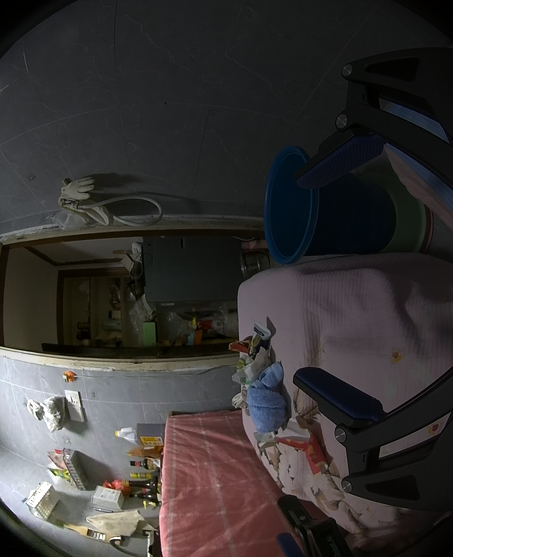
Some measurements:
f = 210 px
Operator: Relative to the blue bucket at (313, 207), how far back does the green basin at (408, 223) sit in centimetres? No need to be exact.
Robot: by 5 centimetres
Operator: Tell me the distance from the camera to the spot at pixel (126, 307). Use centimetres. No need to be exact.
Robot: I'd say 208 centimetres.
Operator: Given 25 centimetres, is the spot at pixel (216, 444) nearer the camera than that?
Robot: No
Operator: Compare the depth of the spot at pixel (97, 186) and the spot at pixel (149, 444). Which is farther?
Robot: My answer is the spot at pixel (97, 186).
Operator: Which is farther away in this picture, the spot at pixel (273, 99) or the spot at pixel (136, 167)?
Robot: Looks like the spot at pixel (136, 167).
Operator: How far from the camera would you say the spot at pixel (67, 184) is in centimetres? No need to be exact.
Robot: Estimated at 70 centimetres.
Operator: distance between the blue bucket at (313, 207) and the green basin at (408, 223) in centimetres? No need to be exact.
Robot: approx 30 centimetres
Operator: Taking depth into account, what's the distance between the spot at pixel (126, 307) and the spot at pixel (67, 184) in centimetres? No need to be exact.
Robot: It's about 161 centimetres.
